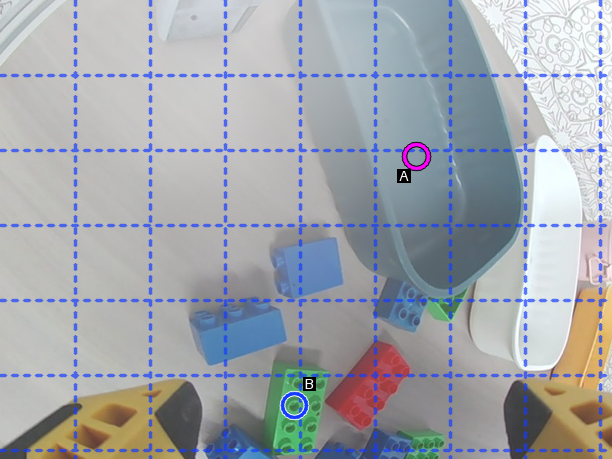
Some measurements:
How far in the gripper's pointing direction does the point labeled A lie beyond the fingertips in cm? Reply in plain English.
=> 24.0 centimeters forward.
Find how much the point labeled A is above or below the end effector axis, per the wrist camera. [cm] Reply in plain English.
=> Just 0.8 centimeters up.
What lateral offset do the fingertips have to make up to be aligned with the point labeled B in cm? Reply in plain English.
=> 3.1 centimeters to the left to line up with the point labeled B.
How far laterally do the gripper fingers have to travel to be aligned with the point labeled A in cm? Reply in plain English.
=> Something like 6.4 centimeters to the right.
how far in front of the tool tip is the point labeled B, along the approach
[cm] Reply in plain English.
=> 7.9 centimeters in the pointing direction.
